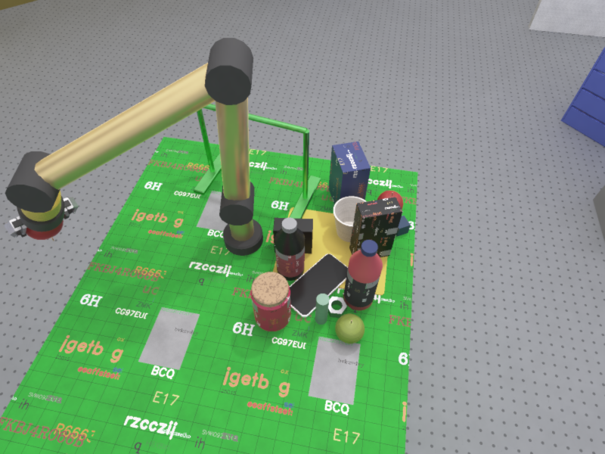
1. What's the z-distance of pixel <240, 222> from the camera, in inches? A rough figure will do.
37 inches
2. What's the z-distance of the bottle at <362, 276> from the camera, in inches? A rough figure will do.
33 inches
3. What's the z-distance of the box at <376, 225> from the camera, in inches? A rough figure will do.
36 inches
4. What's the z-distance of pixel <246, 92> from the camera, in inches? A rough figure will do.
27 inches
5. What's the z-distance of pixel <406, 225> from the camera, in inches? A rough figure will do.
41 inches
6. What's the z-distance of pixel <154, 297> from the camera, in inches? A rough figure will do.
38 inches
